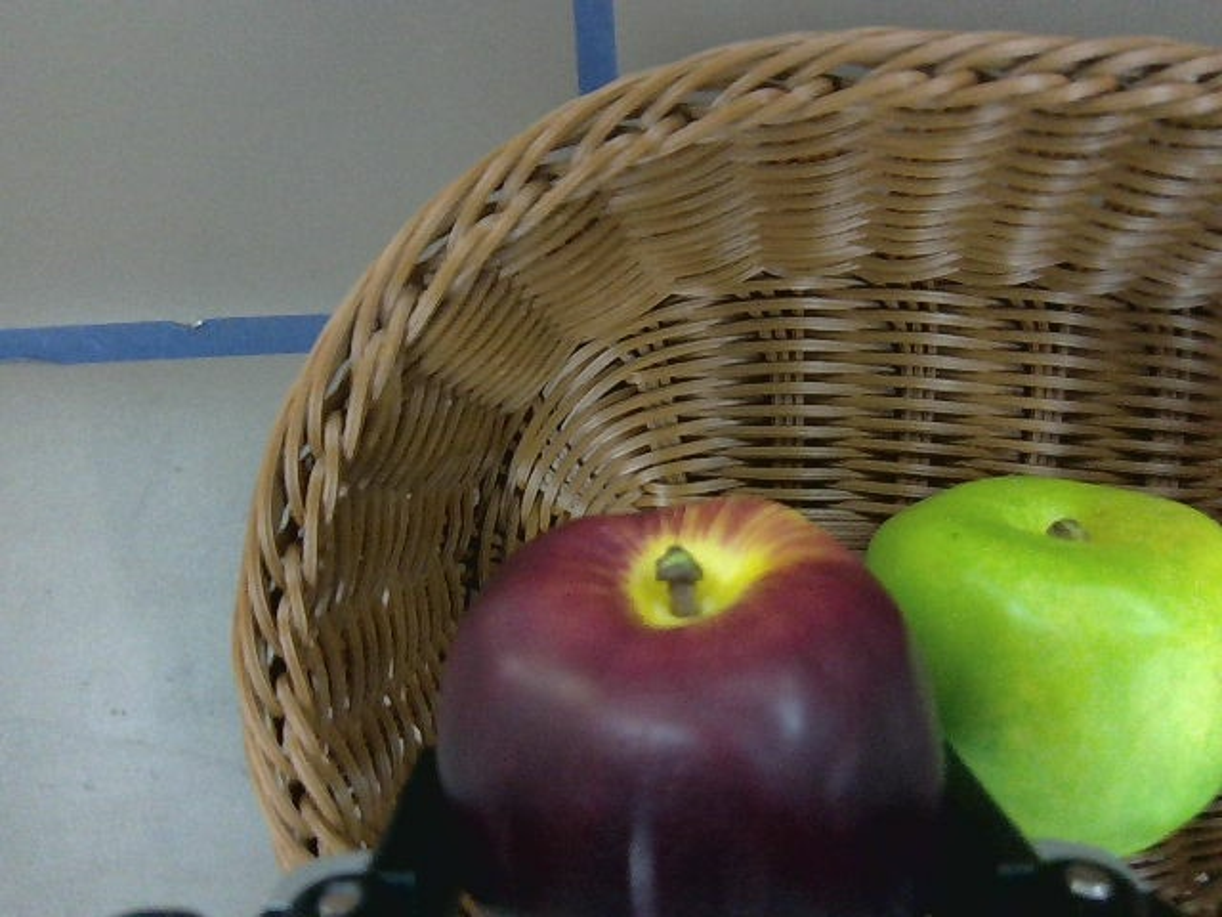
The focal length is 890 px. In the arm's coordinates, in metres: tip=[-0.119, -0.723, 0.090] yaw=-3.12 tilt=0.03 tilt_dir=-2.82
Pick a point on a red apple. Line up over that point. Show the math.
Red apple: pixel (684, 721)
Going straight down, the gripper lands at: (680, 778)
Offset right in the image ≈ -0.003 m
Offset up in the image ≈ 0.027 m
Image right, in the arm's axes = (cos(yaw), sin(yaw)) = (cos(-3.12), sin(-3.12)) = (-1.000, -0.022)
Image up, in the arm's axes = (-sin(yaw), cos(yaw)) = (0.022, -1.000)
Move = offset right × image right + offset up × image up = -0.003 × (-1.000, -0.022) + 0.027 × (0.022, -1.000) = (0.004, -0.027) m
New position = tip + move = (-0.119, -0.723) + (0.004, -0.027) = (-0.115, -0.750) m
Length of the move = √(0.004² + (-0.027)²) = 0.027 m
Already lined up (within 0.02 m)? 0.027 ≥ 0.02, so no
